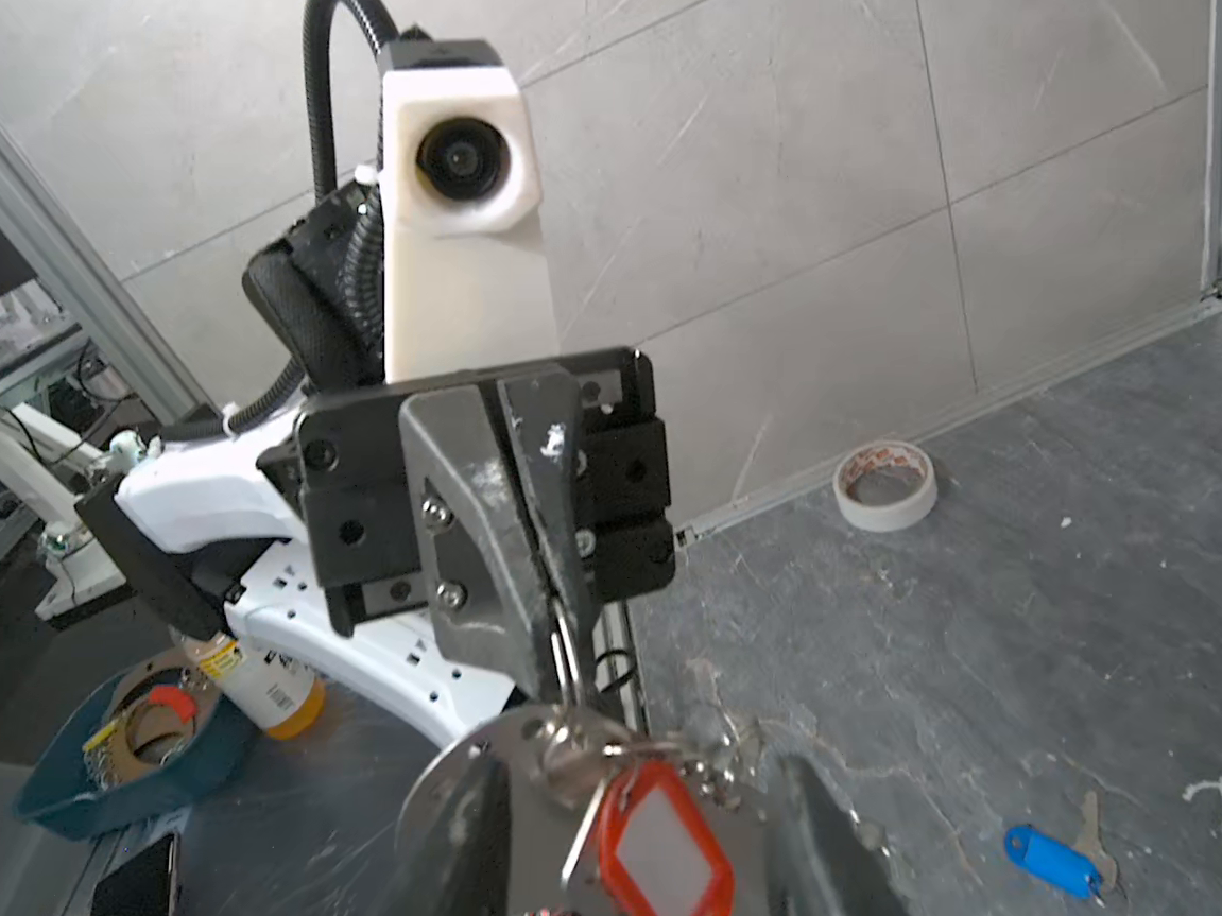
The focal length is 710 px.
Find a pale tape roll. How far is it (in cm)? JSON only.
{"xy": [887, 489], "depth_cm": 68.0}
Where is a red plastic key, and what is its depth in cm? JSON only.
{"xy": [666, 865], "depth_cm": 11.9}
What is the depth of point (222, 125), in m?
0.588
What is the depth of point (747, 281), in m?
0.715
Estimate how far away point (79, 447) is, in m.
1.088
